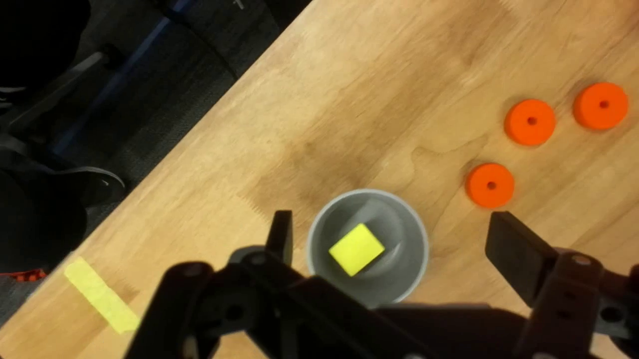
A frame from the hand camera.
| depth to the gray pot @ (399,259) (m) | 0.299 |
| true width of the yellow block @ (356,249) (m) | 0.036 |
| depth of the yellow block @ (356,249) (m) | 0.286 |
